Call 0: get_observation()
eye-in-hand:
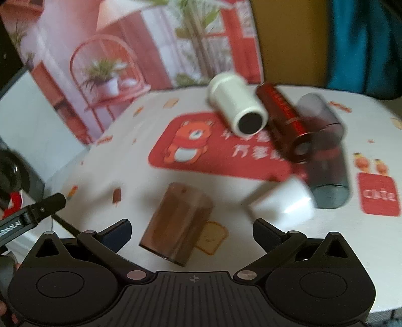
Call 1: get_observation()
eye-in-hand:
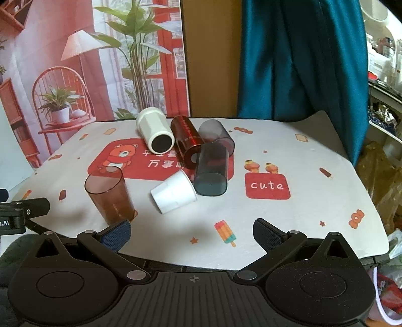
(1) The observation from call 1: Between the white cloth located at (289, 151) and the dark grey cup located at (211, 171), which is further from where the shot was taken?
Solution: white cloth
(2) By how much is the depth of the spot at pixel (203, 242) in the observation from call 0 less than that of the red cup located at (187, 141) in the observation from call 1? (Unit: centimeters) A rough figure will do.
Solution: 17
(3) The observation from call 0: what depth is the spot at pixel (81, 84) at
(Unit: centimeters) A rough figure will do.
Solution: 79
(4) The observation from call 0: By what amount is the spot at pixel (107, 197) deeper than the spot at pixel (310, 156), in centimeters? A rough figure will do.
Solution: 10
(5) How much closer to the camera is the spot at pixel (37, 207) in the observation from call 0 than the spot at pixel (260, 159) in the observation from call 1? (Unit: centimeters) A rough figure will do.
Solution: 30
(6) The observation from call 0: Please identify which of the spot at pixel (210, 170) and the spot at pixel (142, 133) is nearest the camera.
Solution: spot at pixel (210, 170)
